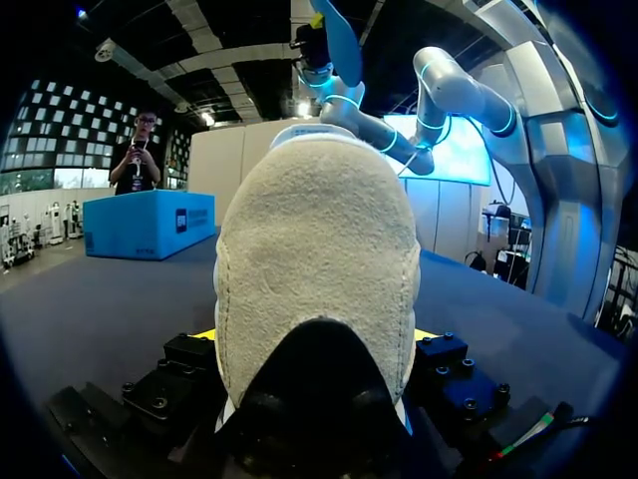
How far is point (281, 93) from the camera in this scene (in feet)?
13.40

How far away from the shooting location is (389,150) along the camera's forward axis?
0.59 metres

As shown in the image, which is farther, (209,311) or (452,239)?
(452,239)

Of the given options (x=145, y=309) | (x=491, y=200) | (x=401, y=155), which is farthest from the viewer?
(x=491, y=200)

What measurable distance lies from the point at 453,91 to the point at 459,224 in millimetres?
2370

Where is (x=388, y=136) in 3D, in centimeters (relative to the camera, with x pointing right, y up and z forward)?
(21.7, 33.1, 55.9)

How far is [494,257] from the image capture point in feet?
6.29

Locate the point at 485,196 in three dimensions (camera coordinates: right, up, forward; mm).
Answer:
(2372, 679, 2206)

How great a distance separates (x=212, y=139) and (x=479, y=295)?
114.28 inches

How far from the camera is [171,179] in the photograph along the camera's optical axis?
14.966ft

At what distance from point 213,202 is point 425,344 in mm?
726

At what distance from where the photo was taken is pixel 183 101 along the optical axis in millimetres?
3719

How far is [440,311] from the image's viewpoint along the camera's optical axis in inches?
7.78

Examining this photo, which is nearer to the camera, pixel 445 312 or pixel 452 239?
pixel 445 312

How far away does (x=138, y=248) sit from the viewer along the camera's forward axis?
1.056 ft

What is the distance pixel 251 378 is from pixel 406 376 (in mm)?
49

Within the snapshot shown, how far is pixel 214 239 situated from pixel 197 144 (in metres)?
2.45

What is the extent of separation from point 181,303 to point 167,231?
0.25 meters

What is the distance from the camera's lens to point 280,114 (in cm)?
462.1

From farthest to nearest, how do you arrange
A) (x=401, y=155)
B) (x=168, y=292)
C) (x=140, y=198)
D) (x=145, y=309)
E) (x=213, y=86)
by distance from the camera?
(x=213, y=86)
(x=401, y=155)
(x=140, y=198)
(x=168, y=292)
(x=145, y=309)

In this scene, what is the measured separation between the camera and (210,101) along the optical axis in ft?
13.28

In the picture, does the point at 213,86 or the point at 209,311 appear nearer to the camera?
the point at 209,311

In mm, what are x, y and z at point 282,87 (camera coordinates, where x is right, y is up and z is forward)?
(-803, 3637, 3851)
